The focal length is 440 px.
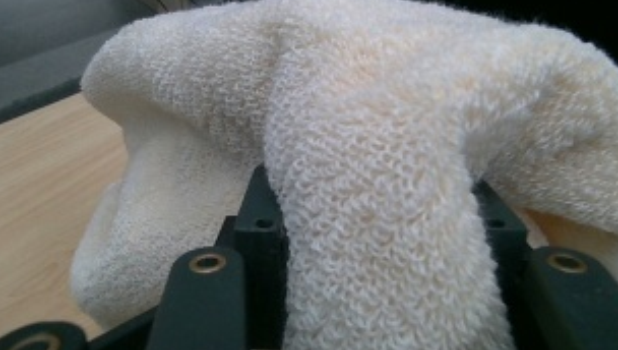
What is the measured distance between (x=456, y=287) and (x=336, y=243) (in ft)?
0.07

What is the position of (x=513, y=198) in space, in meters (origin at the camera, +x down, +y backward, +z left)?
(0.005, -0.101, -0.047)

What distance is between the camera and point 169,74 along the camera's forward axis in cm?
11.9

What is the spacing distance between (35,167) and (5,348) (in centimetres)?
40.1

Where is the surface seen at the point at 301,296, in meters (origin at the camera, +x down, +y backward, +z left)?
(0.021, -0.076, 0.001)

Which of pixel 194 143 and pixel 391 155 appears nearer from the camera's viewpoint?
pixel 391 155

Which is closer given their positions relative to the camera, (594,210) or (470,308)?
(470,308)

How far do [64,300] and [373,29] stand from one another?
1.061ft

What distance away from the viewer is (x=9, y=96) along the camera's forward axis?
131.2cm

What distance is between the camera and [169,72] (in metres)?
0.12

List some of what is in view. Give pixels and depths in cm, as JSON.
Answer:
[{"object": "towel", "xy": [391, 155], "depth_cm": 7.6}]

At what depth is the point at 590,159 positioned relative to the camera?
0.09 m

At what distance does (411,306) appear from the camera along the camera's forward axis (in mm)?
70

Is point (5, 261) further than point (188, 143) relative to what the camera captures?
Yes

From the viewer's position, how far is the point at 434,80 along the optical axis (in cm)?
8.3

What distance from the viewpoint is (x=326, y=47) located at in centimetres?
9.2

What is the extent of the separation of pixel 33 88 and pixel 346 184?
5.093ft

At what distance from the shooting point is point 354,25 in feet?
0.31
